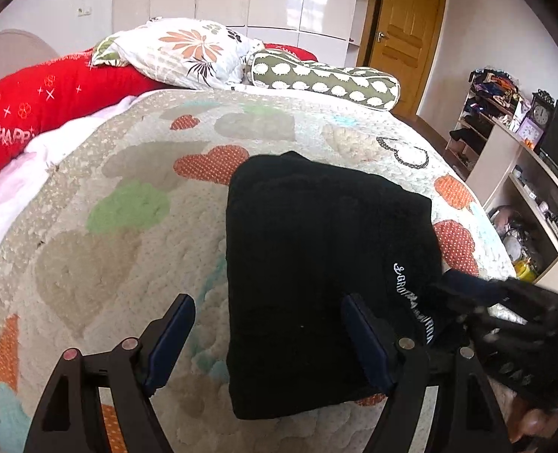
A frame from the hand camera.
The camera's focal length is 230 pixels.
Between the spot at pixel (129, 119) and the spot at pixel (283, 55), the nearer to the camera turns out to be the spot at pixel (129, 119).
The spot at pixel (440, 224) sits 226 millimetres from the camera.
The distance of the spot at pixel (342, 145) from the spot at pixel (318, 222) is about 233 millimetres.
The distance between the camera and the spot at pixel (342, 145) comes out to 326 millimetres.
